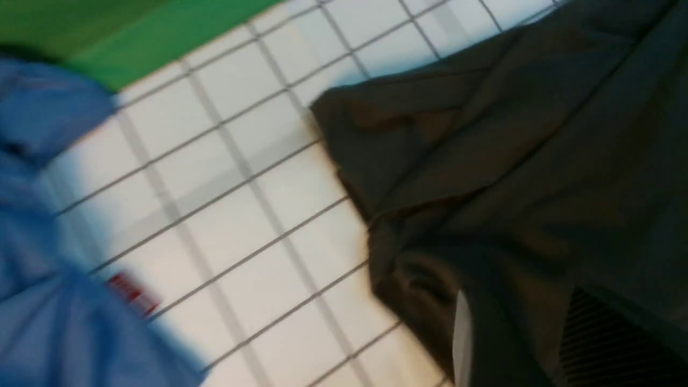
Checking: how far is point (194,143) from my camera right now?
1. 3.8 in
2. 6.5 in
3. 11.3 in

3

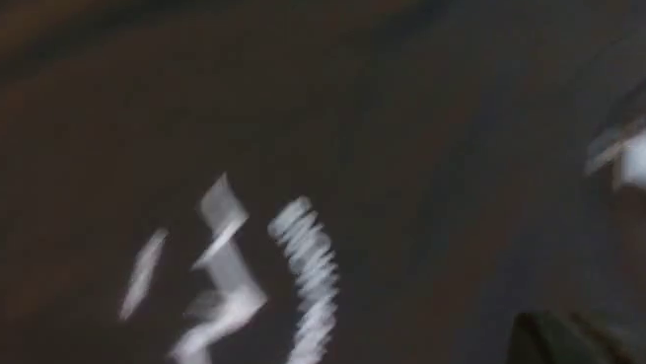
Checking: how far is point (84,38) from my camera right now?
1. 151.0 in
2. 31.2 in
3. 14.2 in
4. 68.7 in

3

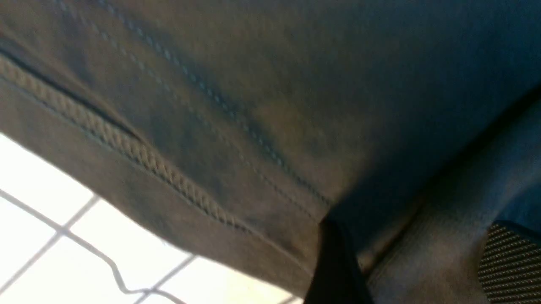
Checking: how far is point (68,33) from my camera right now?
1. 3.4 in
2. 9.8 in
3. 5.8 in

1

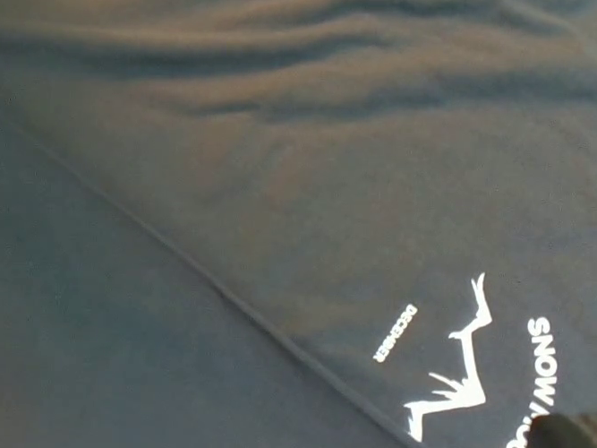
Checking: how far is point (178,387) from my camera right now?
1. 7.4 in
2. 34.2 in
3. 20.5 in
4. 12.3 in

4

